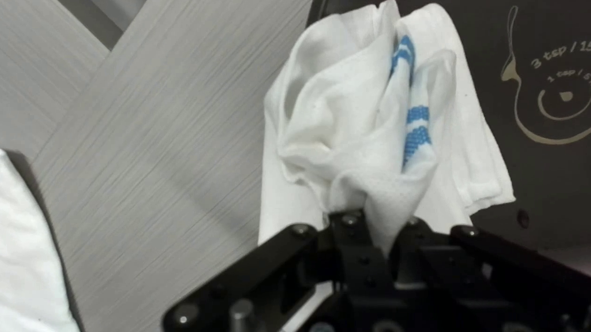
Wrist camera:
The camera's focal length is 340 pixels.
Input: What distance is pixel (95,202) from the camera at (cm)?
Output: Somewhere near 31.1 centimeters.
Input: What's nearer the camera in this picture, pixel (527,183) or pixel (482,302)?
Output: Should be pixel (482,302).
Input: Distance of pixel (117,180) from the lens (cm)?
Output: Pixel (117,180) sits about 29.8 centimeters away.
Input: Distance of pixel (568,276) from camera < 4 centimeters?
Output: No.
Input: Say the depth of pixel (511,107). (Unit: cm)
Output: I'd say 21.8 centimeters.
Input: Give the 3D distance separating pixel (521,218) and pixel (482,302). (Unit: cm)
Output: The distance is about 19.9 centimeters.
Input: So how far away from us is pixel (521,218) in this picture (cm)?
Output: It's about 24.3 centimeters away.
